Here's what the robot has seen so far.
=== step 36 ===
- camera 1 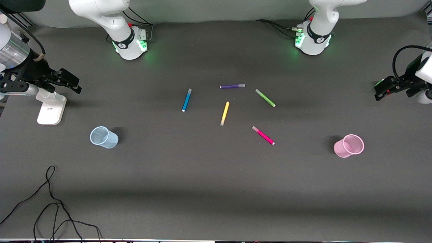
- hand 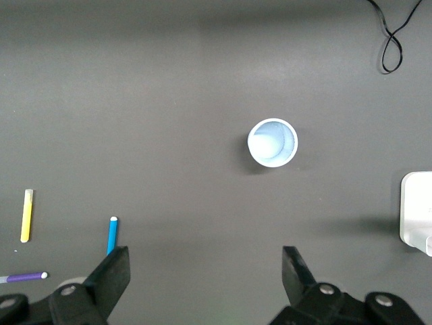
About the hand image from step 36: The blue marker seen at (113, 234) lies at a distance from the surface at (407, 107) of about 71.4cm.
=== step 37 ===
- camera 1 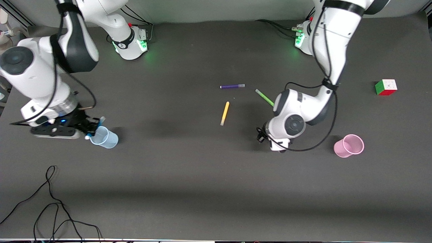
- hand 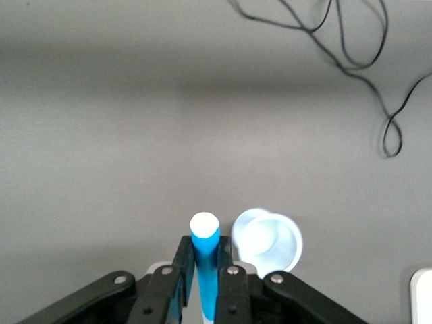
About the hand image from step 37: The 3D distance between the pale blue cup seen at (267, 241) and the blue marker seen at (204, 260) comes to 33.8cm.
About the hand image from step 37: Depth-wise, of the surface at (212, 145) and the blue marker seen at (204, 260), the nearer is the blue marker seen at (204, 260).
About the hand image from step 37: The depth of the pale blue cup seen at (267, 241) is 46.2cm.
